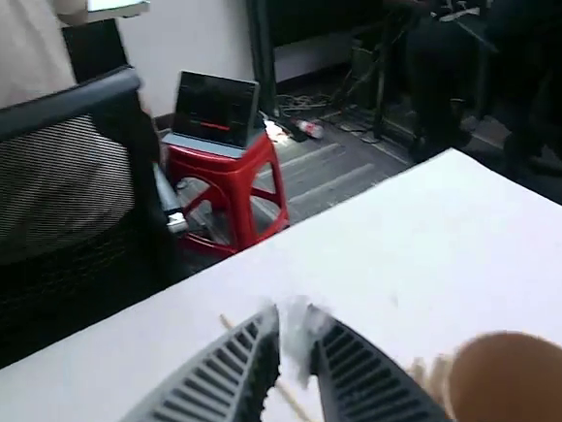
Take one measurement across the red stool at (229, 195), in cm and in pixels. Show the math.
Actual size ≈ 37.2 cm
Endpoints: (189, 203), (282, 185)
Apparent size = √((282 - 189)² + (203 - 185)²) = 95 px
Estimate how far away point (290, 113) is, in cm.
242.1
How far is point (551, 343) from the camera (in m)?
0.21
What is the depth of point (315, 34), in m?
2.29
